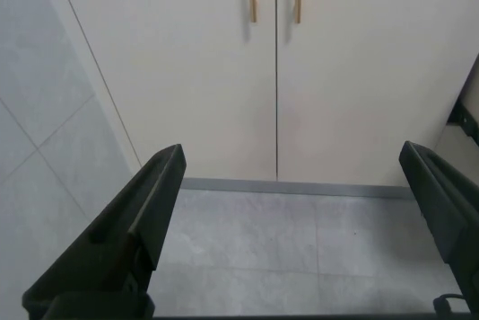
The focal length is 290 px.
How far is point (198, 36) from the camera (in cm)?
59.6
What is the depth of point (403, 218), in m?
0.910
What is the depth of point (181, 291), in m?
0.751
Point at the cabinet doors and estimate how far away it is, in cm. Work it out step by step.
Pixel: (270, 90)
Edges: (108, 90), (275, 90)
Span in pixels = 275 - 108 = 167 px
Real span: about 41.1 cm
Distance from the camera = focal length * real span / span in pixels = 290 * 41.1 / 167 = 71.4 cm
